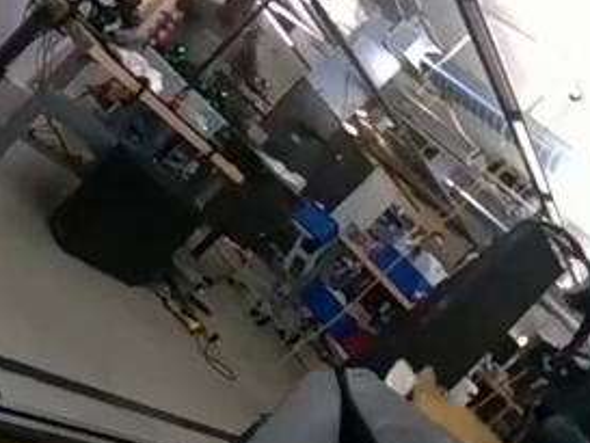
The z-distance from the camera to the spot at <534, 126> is 5.28 m.
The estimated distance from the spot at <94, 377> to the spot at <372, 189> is 3.59 m.
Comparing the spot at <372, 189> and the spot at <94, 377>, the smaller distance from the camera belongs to the spot at <94, 377>.
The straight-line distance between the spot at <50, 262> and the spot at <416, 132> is 3.39 m.
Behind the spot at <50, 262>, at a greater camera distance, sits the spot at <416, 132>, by 2.41 m.
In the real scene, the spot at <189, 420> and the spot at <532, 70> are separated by 3.42 m, point to point.
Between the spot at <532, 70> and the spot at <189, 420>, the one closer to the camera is the spot at <189, 420>.
